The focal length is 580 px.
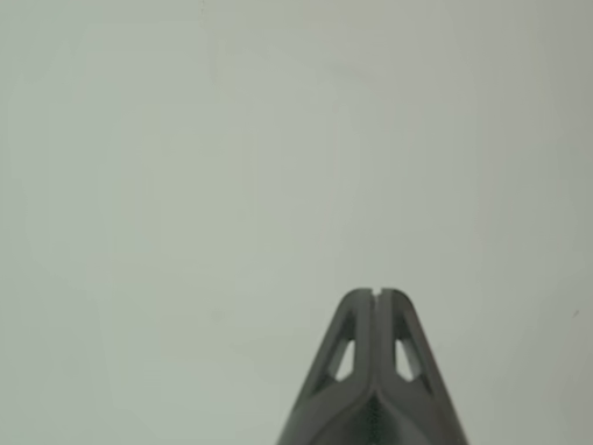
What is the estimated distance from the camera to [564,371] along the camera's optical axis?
2.124 feet

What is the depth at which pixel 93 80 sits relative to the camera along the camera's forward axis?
1.838ft

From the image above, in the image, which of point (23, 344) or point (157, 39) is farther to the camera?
point (23, 344)

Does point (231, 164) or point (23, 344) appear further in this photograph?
point (23, 344)

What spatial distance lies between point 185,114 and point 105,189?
116mm

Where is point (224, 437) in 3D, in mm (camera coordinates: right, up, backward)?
(-95, -275, -726)

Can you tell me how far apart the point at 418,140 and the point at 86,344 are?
441 mm

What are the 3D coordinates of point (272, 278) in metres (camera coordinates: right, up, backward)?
(-0.029, -0.062, -0.629)

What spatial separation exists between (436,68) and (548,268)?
253mm

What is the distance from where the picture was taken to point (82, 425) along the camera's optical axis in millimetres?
734

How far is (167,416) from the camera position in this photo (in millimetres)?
719

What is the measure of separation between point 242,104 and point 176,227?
0.490 feet

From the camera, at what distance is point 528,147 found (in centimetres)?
54.6

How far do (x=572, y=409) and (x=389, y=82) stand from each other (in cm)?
47.4

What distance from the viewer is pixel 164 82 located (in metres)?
0.56

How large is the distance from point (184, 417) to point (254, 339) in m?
0.15

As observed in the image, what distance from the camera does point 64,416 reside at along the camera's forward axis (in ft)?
2.39

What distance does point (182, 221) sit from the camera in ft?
2.00

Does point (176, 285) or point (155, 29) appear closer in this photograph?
point (155, 29)

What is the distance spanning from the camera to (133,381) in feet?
2.29

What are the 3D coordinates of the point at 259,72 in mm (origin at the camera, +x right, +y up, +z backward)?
(-34, 137, -543)
